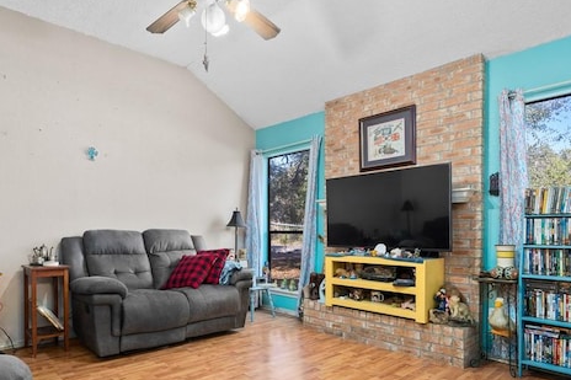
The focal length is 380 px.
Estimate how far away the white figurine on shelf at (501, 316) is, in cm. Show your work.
Edge pixels: (496, 297), (508, 334)
Actual span: about 30.7 cm
Span in pixels = sqrt((508 - 496)^2 + (334 - 297)^2) = 39 px
Distance = focal length * actual span / span in pixels = 380 * 30.7 / 39 = 299.1 cm
